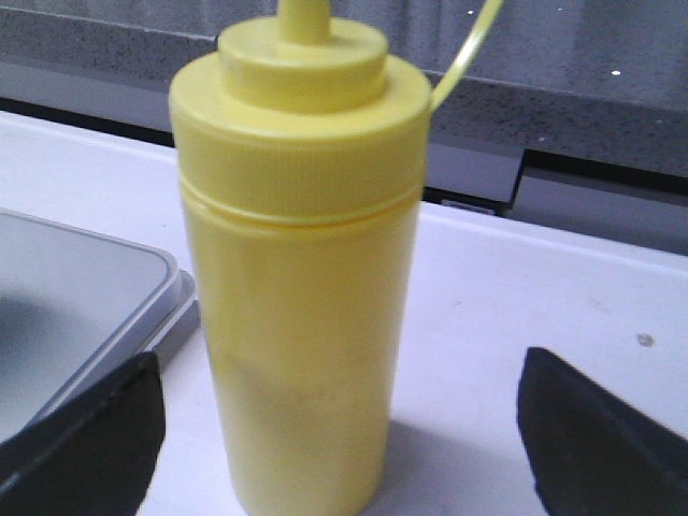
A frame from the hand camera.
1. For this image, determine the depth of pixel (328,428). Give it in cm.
roughly 15.8 cm
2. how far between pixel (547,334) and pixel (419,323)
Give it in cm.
roughly 6.9 cm
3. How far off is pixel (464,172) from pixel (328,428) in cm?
roughly 26.3 cm
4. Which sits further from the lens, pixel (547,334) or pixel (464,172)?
pixel (464,172)
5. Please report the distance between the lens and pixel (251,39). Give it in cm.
roughly 11.5 cm
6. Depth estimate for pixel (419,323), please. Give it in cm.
roughly 29.2 cm
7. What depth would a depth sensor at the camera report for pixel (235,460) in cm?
roughly 18.2 cm
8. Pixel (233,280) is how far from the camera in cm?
roughly 12.4 cm
